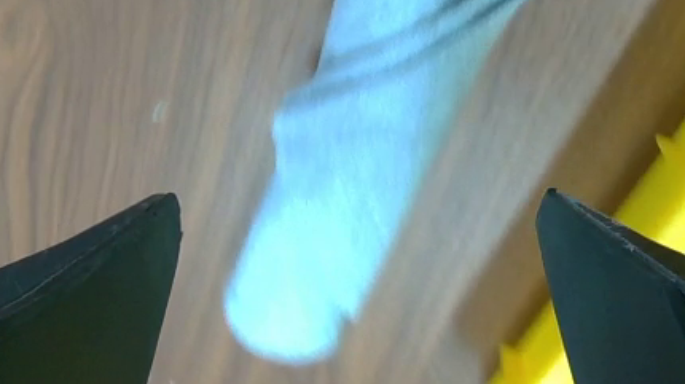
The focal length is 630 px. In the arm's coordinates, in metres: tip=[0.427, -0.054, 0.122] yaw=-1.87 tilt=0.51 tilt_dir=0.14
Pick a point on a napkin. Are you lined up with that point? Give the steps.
Napkin: pixel (399, 75)
Where the gripper would land: (408, 104)
Error right in the image ~ -0.003 m
Error up in the image ~ 0.011 m
Image right, in the arm's axes = (cos(yaw), sin(yaw)) = (cos(-1.87), sin(-1.87)) = (-0.295, -0.956)
Image up, in the arm's axes = (-sin(yaw), cos(yaw)) = (0.956, -0.295)
Move = error right * image right + error up * image up = -0.003 * (-0.295, -0.956) + 0.011 * (0.956, -0.295) = (0.011, 0.000) m
Goal = tip + move = (0.427, -0.054) + (0.011, 0.000) = (0.438, -0.054) m
Length of the move = sqrt(0.011**2 + 0.000**2) = 0.011 m
Lined up (within 0.02 m)? 0.011 < 0.02, so yes
